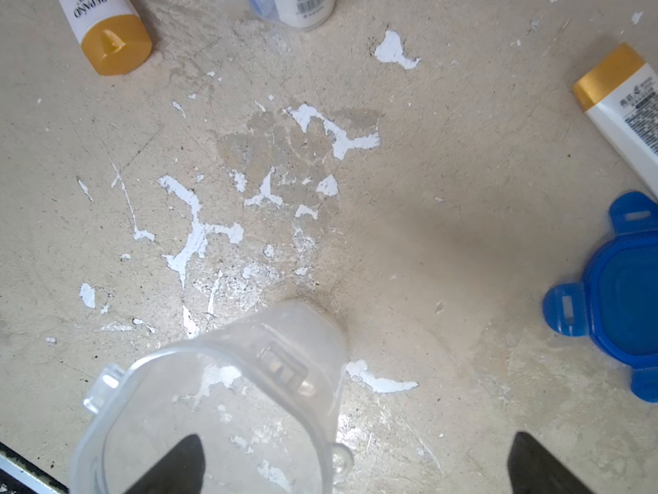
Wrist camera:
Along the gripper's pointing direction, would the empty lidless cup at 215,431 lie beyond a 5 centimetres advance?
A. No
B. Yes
B. Yes
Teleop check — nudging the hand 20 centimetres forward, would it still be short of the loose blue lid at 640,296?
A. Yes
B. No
B. No
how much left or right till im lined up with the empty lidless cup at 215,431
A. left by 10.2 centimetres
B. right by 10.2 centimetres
A. left by 10.2 centimetres
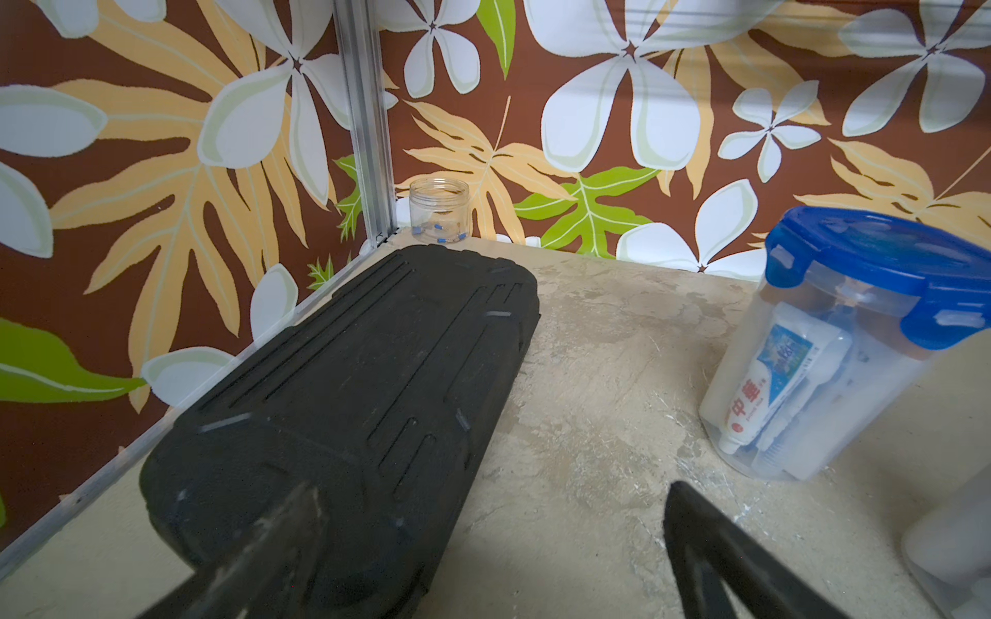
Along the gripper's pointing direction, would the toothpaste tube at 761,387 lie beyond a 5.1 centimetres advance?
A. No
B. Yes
B. Yes
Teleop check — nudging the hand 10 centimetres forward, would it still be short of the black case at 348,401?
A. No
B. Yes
A. No
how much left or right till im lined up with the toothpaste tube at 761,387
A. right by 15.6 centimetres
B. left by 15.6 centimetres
A. right by 15.6 centimetres
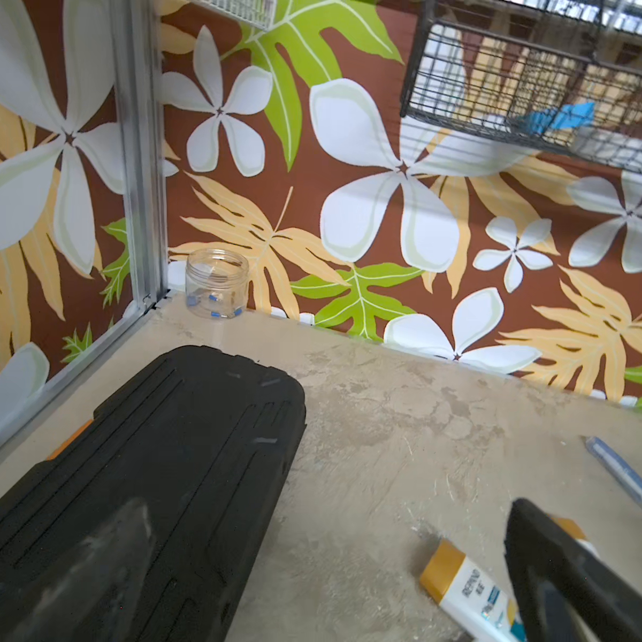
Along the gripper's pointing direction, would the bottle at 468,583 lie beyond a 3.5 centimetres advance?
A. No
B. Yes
B. Yes
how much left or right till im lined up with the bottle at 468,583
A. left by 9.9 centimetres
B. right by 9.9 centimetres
B. right by 9.9 centimetres
